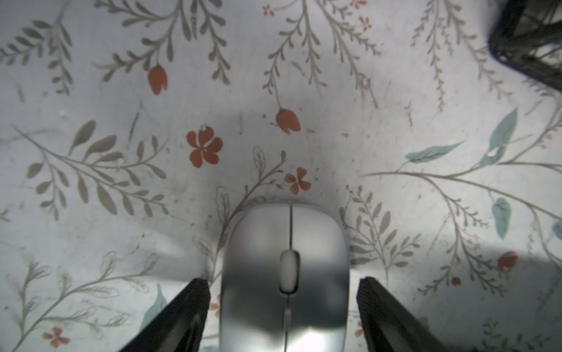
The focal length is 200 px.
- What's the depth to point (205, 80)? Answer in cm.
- 8.3 cm
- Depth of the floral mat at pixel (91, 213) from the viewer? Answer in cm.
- 9.2 cm
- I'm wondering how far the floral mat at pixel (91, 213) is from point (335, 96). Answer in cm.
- 12.4 cm
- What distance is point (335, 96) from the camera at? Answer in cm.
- 8.8 cm
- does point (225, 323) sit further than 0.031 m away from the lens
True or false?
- True
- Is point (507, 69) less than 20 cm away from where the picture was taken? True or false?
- True
